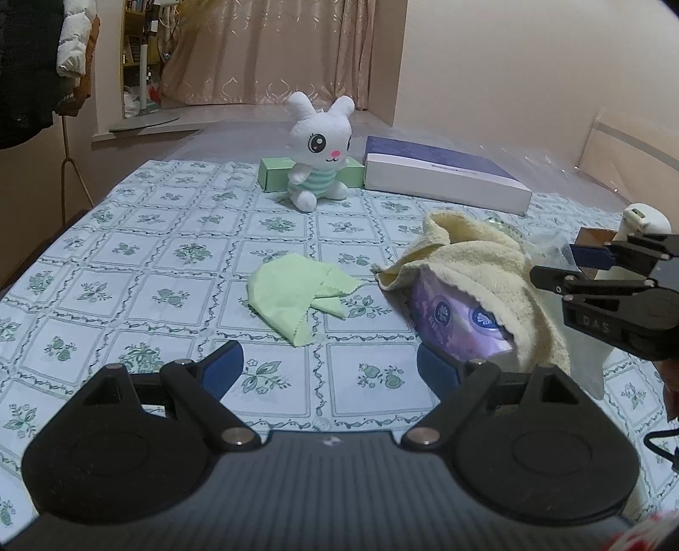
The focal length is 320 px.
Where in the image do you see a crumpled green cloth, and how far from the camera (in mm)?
(293, 293), 312 mm

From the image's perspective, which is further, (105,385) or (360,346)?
(360,346)

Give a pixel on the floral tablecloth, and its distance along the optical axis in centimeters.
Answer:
[140,293], 28.8 centimeters

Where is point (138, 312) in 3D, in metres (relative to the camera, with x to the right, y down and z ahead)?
(-0.187, 0.043, 0.266)

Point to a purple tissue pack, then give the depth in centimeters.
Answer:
(458, 318), 22.4 centimeters

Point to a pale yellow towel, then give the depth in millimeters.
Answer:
(480, 259), 254 millimeters

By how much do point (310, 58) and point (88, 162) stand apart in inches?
56.17

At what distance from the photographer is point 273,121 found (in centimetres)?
116.9

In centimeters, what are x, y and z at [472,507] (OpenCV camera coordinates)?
(2.4, 4.1, 3.9)

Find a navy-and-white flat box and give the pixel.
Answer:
(441, 174)

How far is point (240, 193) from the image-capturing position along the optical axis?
1.698ft

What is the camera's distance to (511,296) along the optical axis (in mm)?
220

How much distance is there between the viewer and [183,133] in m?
1.207

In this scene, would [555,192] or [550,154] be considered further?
[550,154]

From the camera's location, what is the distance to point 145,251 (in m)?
0.347

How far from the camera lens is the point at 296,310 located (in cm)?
29.4

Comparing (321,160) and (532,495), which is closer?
(532,495)

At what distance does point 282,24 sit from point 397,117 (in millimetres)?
1066

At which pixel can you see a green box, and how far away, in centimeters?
[274,174], 52.3 centimeters

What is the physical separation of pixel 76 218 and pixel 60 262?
1.318 meters

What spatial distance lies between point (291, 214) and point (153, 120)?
1.293m

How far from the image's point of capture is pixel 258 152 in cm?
71.8

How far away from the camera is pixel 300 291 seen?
31.5 cm
